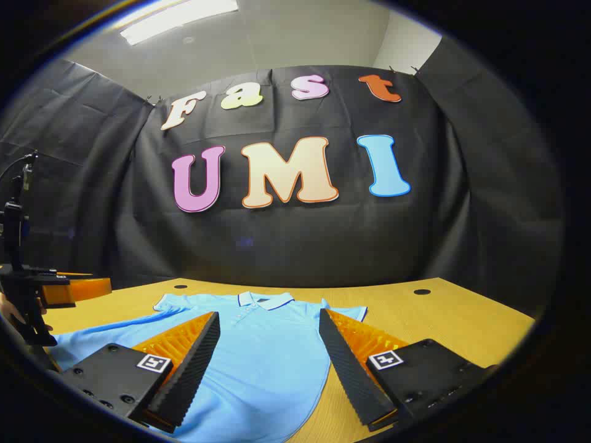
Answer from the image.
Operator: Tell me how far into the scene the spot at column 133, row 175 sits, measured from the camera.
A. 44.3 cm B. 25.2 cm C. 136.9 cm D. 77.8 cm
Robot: D. 77.8 cm
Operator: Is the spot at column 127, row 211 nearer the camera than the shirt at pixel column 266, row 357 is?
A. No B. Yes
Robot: A. No
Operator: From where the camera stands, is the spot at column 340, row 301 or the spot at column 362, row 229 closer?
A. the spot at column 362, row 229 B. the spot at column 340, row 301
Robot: B. the spot at column 340, row 301
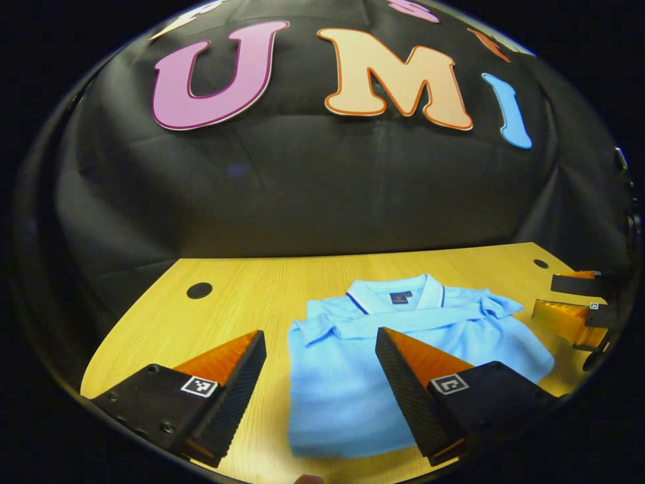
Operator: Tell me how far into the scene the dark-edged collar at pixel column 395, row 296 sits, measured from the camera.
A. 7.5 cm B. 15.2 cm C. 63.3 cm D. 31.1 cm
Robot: D. 31.1 cm
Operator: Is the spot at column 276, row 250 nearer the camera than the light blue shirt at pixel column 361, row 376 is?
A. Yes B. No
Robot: B. No
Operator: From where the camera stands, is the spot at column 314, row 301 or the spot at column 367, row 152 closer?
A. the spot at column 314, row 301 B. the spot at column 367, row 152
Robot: A. the spot at column 314, row 301
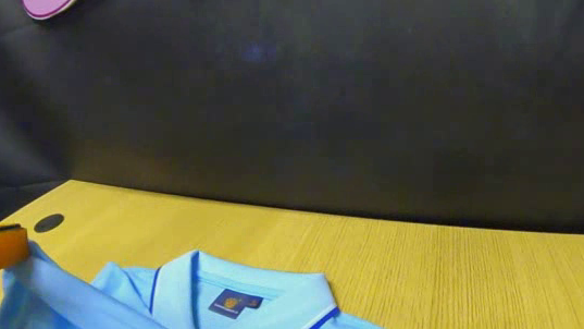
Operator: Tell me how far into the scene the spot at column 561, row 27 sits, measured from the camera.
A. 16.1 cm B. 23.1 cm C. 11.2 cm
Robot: B. 23.1 cm
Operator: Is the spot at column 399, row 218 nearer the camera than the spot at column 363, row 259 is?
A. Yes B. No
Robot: B. No
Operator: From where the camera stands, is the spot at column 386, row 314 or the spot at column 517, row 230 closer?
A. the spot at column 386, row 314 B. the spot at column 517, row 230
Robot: A. the spot at column 386, row 314
